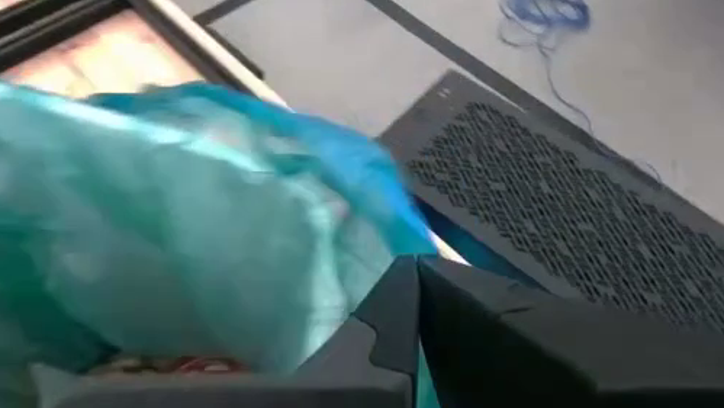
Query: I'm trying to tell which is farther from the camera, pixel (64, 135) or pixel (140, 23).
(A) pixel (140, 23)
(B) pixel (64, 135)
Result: A
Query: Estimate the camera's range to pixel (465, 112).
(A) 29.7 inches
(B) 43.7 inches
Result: A
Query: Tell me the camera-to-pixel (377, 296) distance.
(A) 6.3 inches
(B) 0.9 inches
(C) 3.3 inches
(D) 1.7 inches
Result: C
